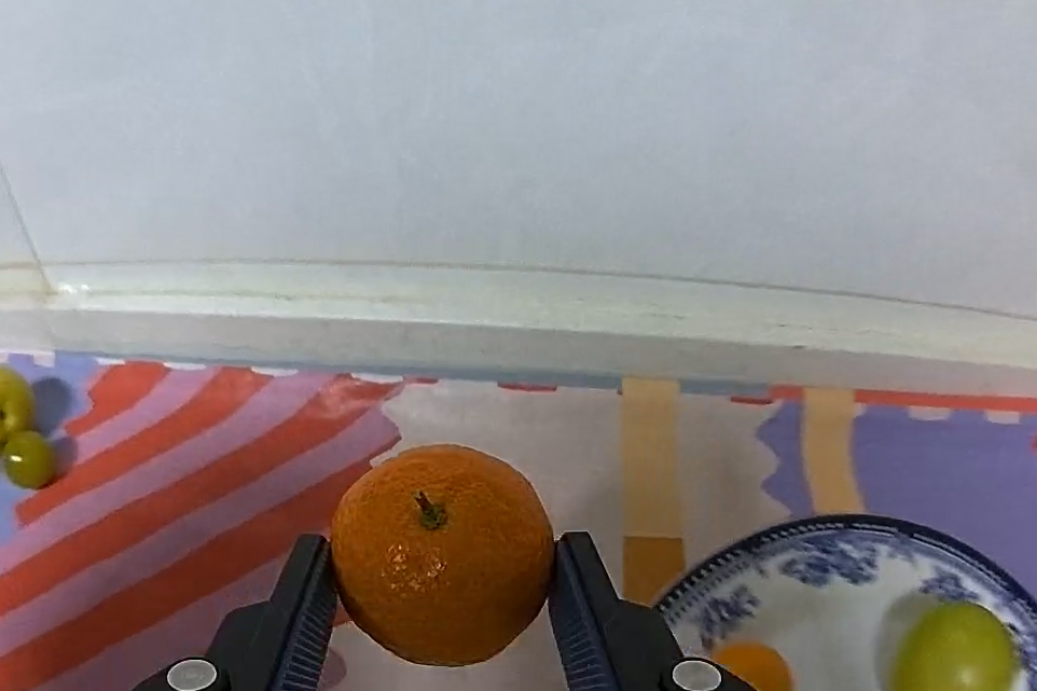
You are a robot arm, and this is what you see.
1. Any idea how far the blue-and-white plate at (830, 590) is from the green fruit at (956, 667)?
2.6 in.
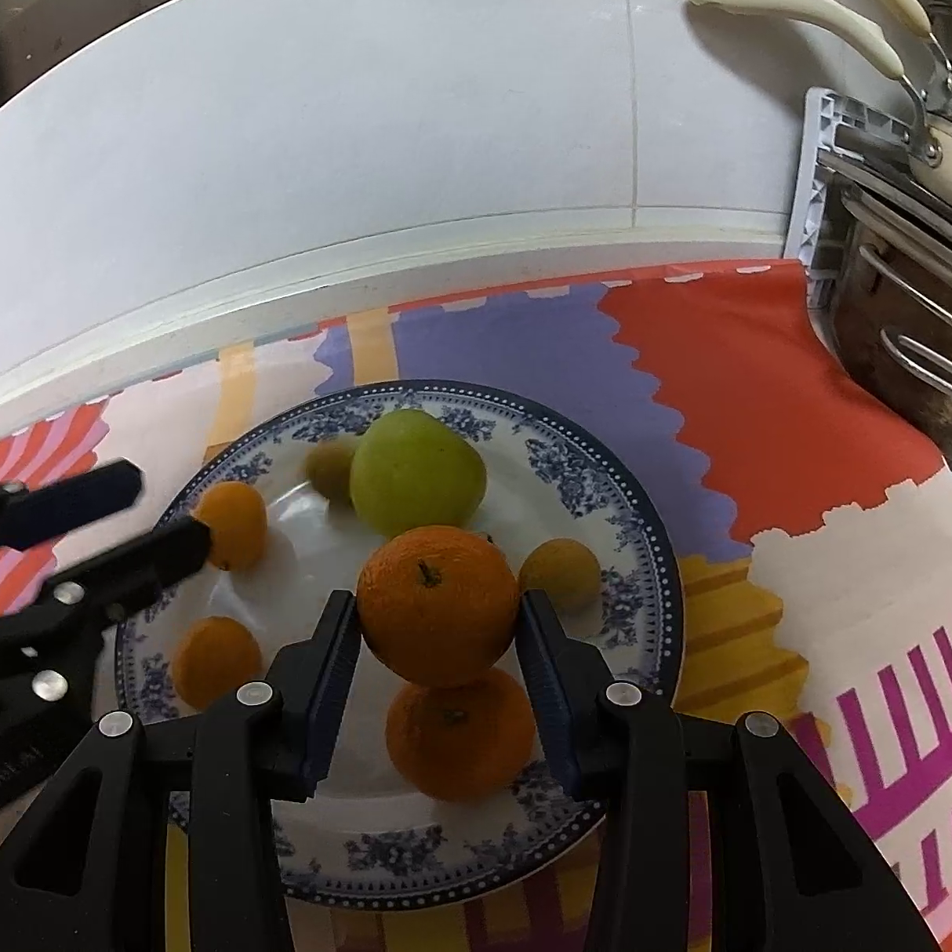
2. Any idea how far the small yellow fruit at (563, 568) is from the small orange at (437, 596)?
2.5 in.
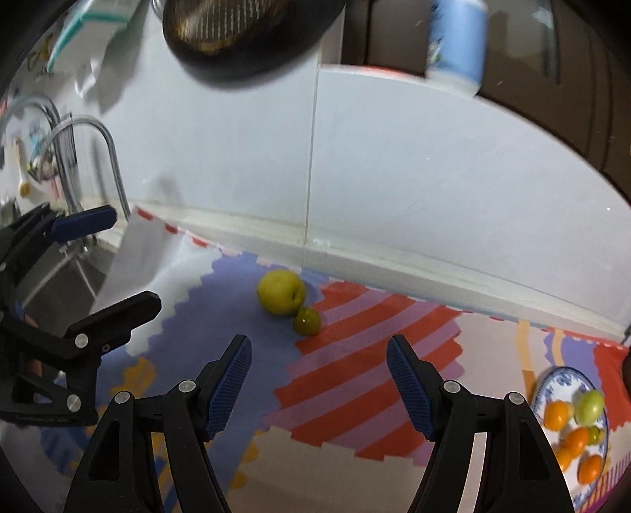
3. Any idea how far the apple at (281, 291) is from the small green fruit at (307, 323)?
1.6 in.
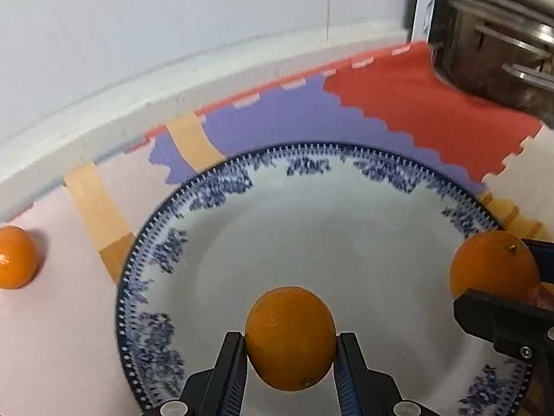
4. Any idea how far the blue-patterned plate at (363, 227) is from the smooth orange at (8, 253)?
8.4 in.
